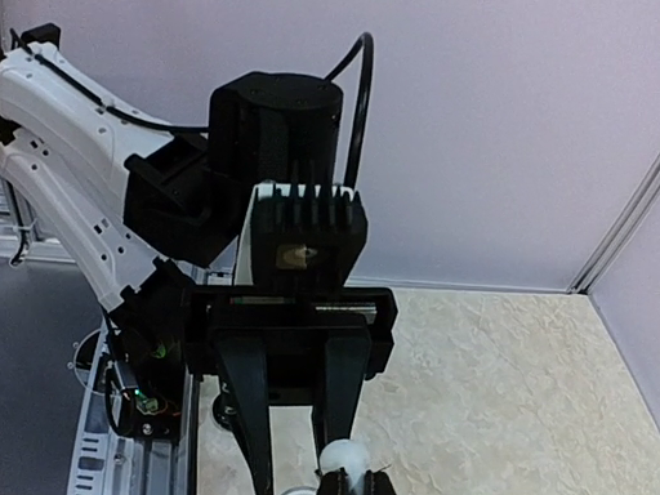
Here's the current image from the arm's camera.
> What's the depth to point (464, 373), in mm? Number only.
575
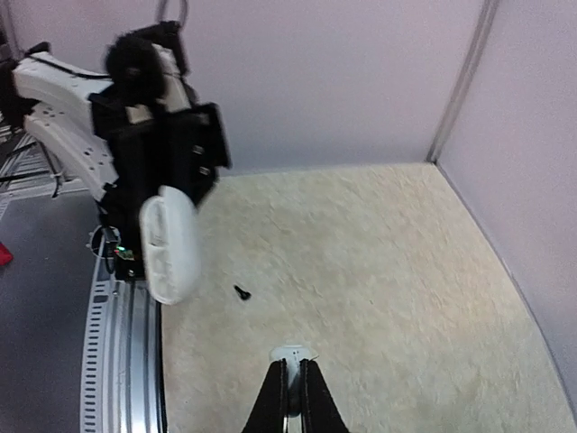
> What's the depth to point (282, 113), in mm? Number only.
658
